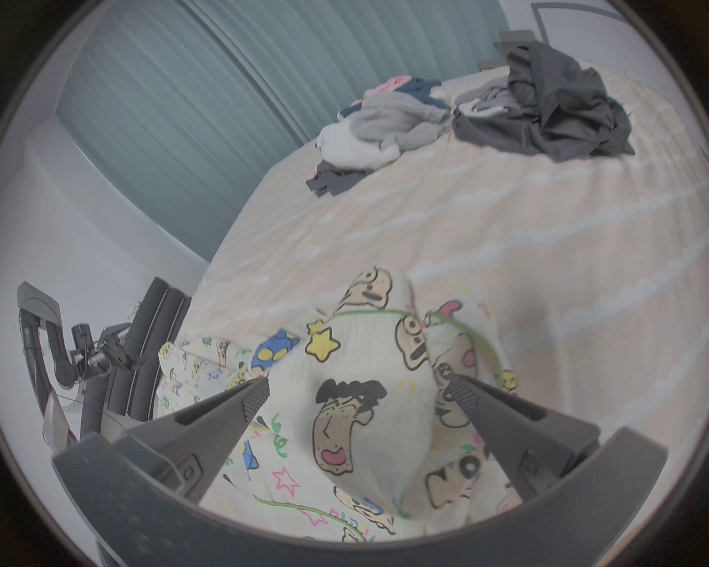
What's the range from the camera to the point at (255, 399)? 3.0 inches
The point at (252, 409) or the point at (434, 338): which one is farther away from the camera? the point at (434, 338)
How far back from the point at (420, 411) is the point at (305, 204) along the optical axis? 12.1 inches
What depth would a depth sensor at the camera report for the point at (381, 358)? 4.5 inches
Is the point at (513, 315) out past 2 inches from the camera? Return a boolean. true
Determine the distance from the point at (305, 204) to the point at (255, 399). 15.2 inches
